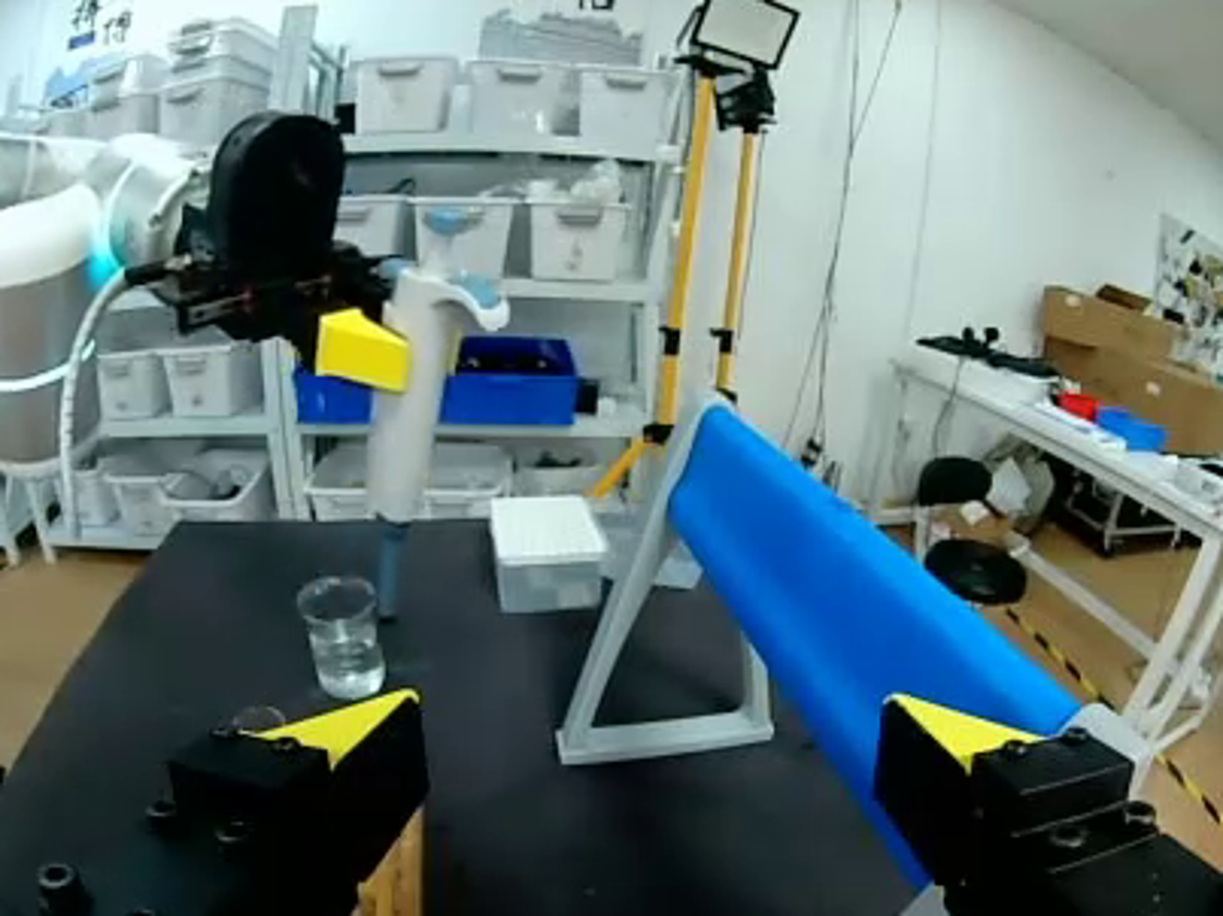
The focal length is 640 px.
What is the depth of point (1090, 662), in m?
1.80
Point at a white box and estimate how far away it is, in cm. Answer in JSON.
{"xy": [547, 547], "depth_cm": 60.1}
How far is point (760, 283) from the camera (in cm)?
244.4
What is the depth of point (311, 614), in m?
0.44
